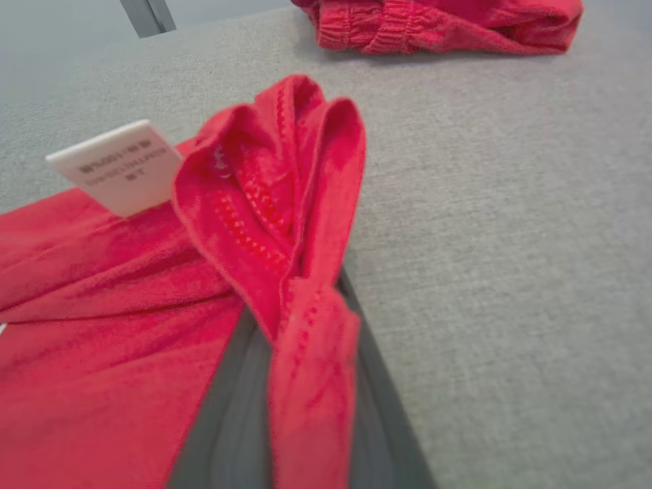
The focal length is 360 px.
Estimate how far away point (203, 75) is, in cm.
23.6
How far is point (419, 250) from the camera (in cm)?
13.9
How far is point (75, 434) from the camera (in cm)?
9.9
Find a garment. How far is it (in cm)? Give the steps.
Pixel: (384, 6)
Endpoints: (300, 7), (581, 7)
Size in the image = 581 - 300 = 281 px
True size ≈ 15.5 cm
Distance from the camera = focal length · true size / size in the image = 360 · 15.5 / 281 = 19.9 cm
